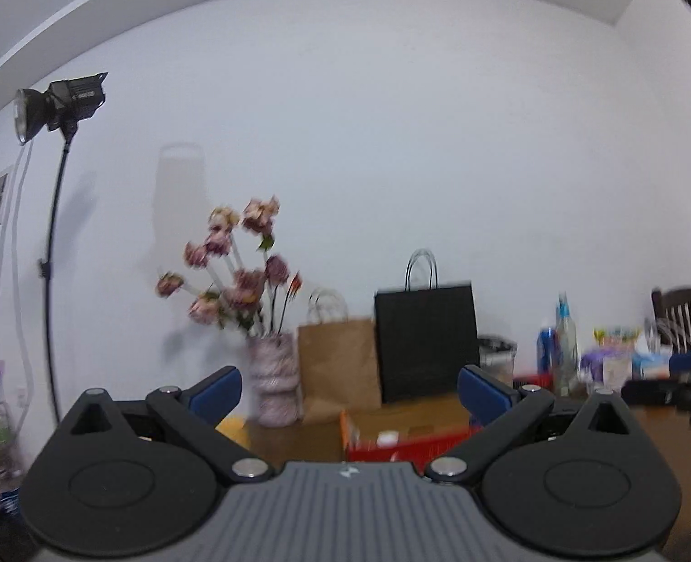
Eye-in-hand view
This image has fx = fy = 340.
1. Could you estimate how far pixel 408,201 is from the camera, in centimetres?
Approx. 97.8 cm.
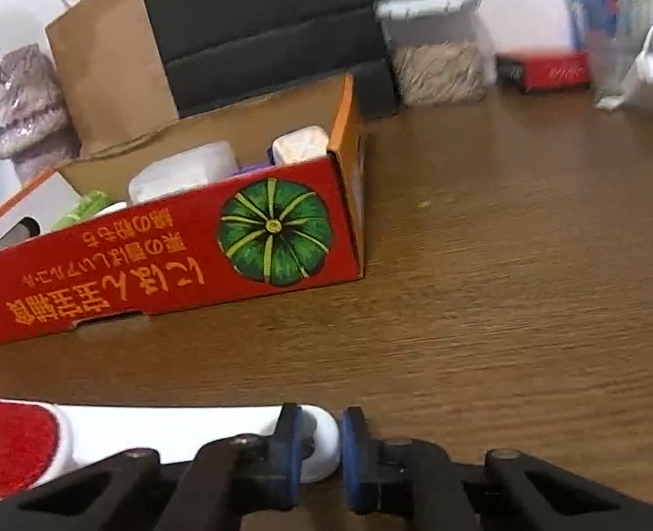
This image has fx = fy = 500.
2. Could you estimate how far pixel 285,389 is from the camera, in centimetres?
Approx. 20.2 cm.
